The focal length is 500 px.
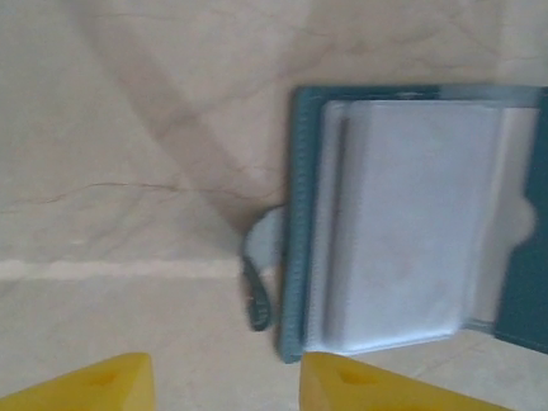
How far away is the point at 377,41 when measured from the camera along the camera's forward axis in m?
0.17

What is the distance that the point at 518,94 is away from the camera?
0.649 ft

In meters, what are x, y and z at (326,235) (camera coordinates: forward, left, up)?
(0.176, -0.018, -0.010)

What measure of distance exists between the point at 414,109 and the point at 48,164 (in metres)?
0.12

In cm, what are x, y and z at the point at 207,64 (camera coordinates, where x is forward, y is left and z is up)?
(14.8, 2.0, 4.3)

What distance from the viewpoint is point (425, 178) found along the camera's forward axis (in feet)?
0.60

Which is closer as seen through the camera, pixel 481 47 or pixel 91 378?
pixel 91 378

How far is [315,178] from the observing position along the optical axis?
6.72 inches

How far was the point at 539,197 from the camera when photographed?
20.0 centimetres

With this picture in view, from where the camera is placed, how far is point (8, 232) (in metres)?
0.14

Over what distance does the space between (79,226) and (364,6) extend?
0.12m

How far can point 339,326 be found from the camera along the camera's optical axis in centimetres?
18.8

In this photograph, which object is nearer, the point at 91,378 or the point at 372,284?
the point at 91,378

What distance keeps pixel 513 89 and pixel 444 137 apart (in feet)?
0.14

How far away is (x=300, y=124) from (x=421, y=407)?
107 mm

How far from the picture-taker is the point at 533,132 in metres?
0.20
